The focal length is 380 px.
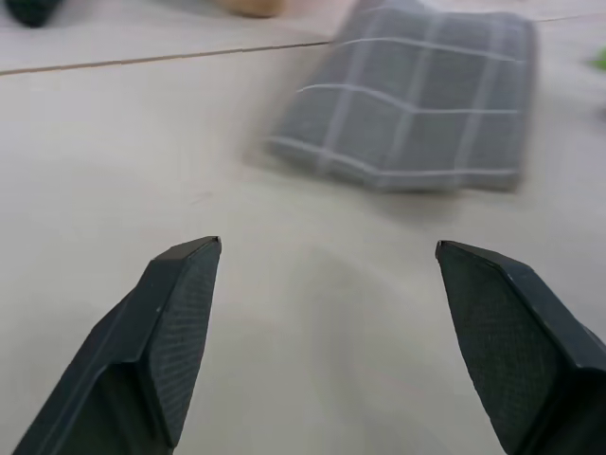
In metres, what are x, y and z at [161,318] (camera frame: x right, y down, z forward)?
(-0.023, 0.015, 0.062)

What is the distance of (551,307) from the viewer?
64 millimetres

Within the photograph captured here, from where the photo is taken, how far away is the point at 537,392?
0.060 m

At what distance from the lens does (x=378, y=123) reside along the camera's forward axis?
0.178 meters

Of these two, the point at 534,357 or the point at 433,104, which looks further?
the point at 433,104

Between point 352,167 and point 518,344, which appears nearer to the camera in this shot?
point 518,344

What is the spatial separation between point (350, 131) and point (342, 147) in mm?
11

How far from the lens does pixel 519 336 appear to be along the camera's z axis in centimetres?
6.5

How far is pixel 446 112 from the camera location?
186 mm

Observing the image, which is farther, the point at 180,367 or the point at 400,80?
the point at 400,80

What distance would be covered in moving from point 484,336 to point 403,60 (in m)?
0.169

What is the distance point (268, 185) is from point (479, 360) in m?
0.118

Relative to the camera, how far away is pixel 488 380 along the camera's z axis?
7.4 centimetres

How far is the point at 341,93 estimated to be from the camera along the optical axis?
0.184m

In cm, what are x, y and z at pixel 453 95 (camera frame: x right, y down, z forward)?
(7.8, -6.9, 19.2)

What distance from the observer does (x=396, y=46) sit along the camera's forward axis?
0.672ft

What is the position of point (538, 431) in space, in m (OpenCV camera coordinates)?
(0.039, 0.033, 0.061)

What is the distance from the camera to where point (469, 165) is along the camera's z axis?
0.563 feet

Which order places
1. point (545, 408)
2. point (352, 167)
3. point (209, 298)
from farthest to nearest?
point (352, 167), point (209, 298), point (545, 408)

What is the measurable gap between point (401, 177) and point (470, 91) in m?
0.073

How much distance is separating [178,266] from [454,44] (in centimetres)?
21.0

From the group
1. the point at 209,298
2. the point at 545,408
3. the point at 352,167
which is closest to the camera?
the point at 545,408

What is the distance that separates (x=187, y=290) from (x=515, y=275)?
0.064m
